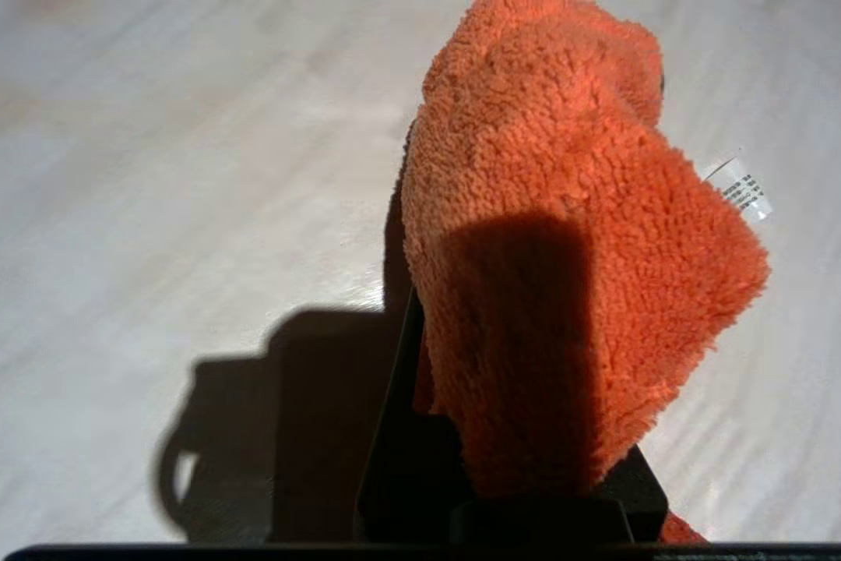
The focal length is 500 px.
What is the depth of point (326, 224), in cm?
12.8
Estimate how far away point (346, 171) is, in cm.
13.1
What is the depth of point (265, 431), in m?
0.119
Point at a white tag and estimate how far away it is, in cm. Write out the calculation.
Pixel: (729, 178)
Opposite edges: (718, 165), (768, 215)
Apparent span = √((768 − 718)² + (215 − 165)²) = 71 px
Physical span ≈ 2.0 cm
Depth = focal length × physical span / apparent span = 500 × 2.0 / 71 = 14.1 cm
